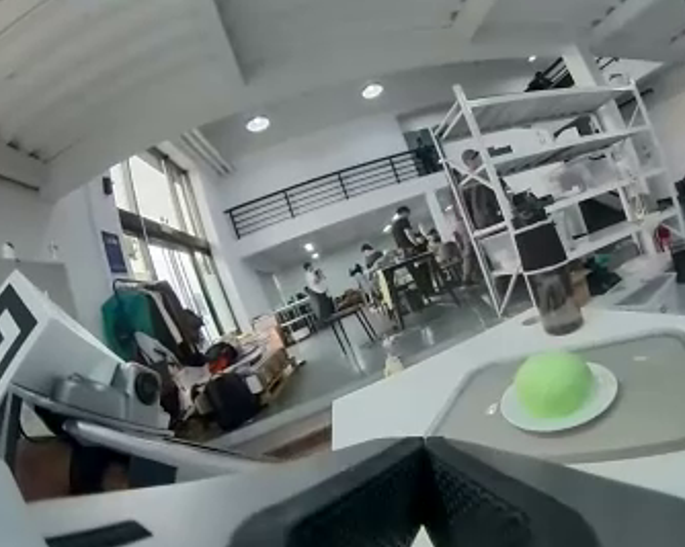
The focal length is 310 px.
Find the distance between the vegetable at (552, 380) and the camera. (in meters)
0.285 meters
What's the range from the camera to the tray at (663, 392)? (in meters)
0.209 meters
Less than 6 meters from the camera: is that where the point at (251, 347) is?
yes
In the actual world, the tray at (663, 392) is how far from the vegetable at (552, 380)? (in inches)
5.3 inches
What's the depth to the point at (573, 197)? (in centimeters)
178.2 centimeters
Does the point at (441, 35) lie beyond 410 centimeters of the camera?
no
